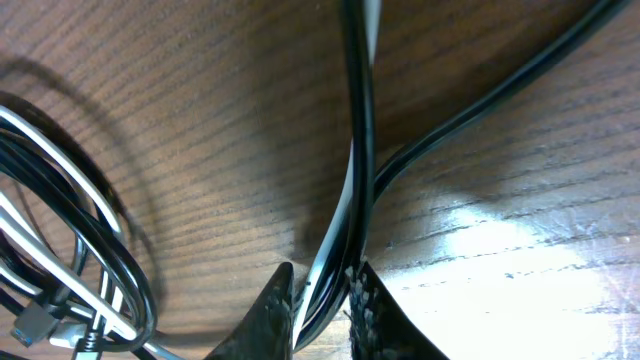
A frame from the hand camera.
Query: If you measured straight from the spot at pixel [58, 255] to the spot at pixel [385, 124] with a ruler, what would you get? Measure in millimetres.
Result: 152 mm
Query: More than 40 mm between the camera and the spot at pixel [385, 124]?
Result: yes
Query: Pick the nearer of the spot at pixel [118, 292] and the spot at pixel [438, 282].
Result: the spot at pixel [438, 282]
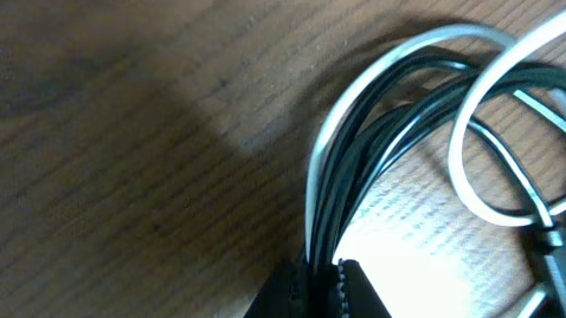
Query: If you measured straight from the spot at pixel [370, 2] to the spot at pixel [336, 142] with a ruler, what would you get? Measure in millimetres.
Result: 38 mm
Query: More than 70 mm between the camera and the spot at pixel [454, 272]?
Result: yes
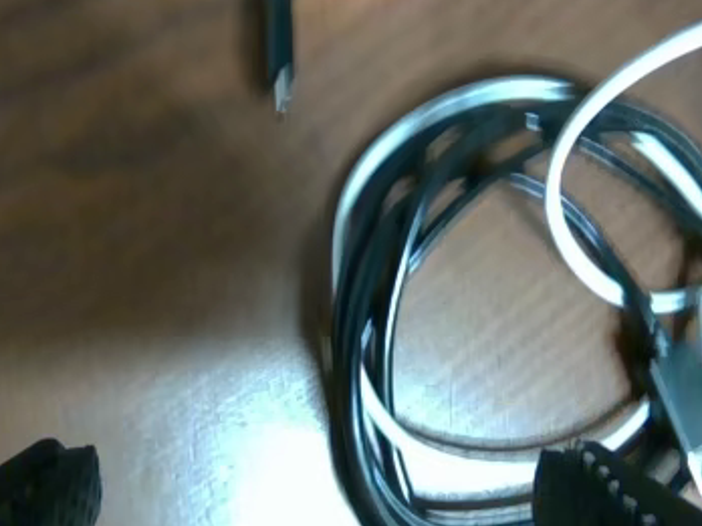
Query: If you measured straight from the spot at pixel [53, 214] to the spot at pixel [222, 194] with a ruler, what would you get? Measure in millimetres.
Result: 36 mm
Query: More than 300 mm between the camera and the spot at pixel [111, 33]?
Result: no
